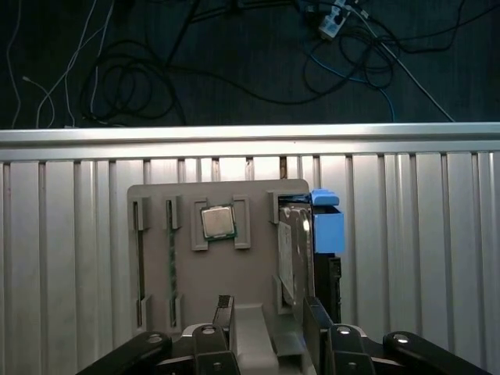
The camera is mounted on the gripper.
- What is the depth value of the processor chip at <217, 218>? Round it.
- 0.34 metres
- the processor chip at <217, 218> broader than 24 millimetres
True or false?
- True
